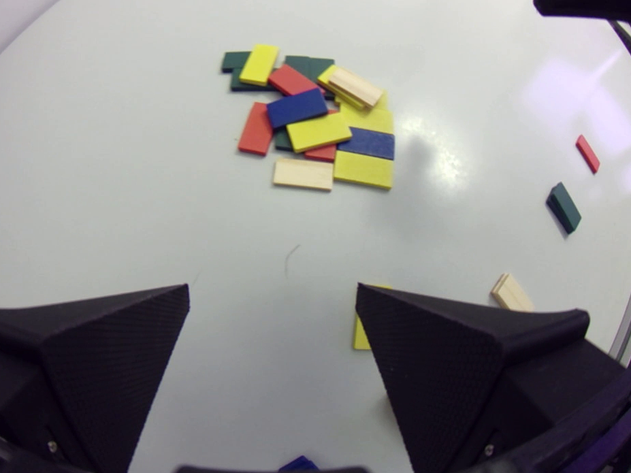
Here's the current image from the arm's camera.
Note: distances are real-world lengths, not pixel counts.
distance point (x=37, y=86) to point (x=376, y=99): 37.5 centimetres
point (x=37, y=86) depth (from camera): 21.9 centimetres
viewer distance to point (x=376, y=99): 21.1 centimetres
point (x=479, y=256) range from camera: 20.8 centimetres
